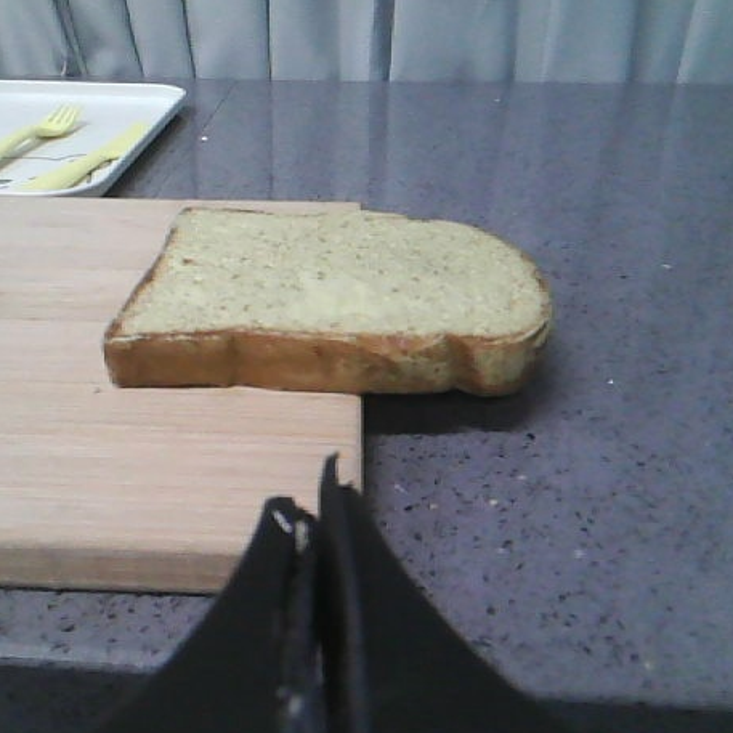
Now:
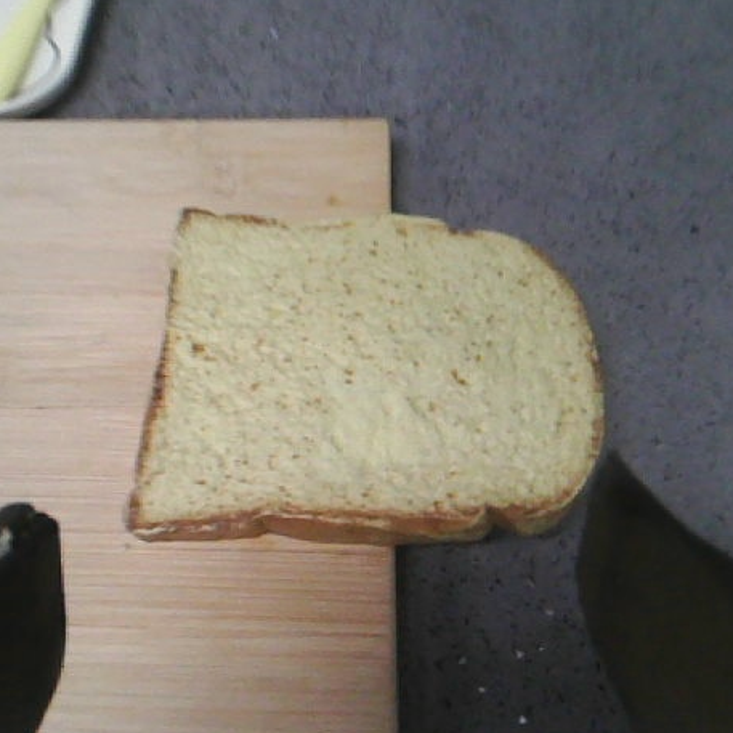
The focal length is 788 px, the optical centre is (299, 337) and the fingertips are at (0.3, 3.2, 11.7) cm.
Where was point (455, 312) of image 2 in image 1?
[415, 252]
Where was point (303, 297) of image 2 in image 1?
[284, 242]
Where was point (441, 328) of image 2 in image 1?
[403, 258]
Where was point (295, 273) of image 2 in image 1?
[277, 233]
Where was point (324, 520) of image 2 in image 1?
[293, 337]
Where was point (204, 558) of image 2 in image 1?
[175, 399]
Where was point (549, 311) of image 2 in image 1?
[496, 255]
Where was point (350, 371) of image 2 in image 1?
[322, 273]
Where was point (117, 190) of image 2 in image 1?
[129, 225]
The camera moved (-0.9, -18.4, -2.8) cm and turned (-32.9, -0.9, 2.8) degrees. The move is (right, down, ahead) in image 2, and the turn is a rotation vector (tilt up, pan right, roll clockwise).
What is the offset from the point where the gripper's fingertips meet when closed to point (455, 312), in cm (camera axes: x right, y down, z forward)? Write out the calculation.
Same point in image 1: (415, 252)
Lens distortion: small
With the camera's turn undone = (415, 252) rotated by (32.9, 0.9, -2.8) degrees = (444, -312)
Shift in y = -312 - 312 = -624 px
Pixels from centre = -312 - 337 = -649 px
Depth = (focal length × move down - pixels from centre × move ahead) / shift = (788 × (-18.4) - (-649) × (-2.8)) / (-624) = (-14499.2 - 1817.2) / (-624) = -16316.4 / (-624) = 26.1 cm
Right of the camera = (x - centre x) × depth / focal length = (455 - 299) × 26.1 / 788 = 5.2 cm
Down from the camera = (y - centre y) × depth / focal length = (312 - 337) × 26.1 / 788 = -0.8 cm
Offset = (right, down, depth) - fingertips = (5.2, -0.8, 26.1) - (0.3, 3.2, 11.7) = (4.9, -4.0, 14.4) cm
Would closing now pinch that exact spot? no
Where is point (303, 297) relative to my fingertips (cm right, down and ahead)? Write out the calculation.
Same point in image 1: (284, 242)
Lens distortion: small
With the camera's turn undone = (284, 242) rotated by (32.9, 0.9, -2.8) degrees = (275, -318)
Shift in y = -318 - 297 = -615 px
Pixels from centre = -318 - 337 = -655 px
Depth = (focal length × move down - pixels from centre × move ahead) / shift = (788 × (-18.4) - (-655) × (-2.8)) / (-615) = (-14499.2 - 1834) / (-615) = -16333.2 / (-615) = 26.6 cm
Right of the camera = (x - centre x) × depth / focal length = (303 - 299) × 26.6 / 788 = 0.1 cm
Down from the camera = (y - centre y) × depth / focal length = (297 - 337) × 26.6 / 788 = -1.4 cm
Offset = (right, down, depth) - fingertips = (0.1, -1.4, 26.6) - (0.3, 3.2, 11.7) = (-0.2, -4.6, 14.9) cm
Would closing now pinch that exact spot? no
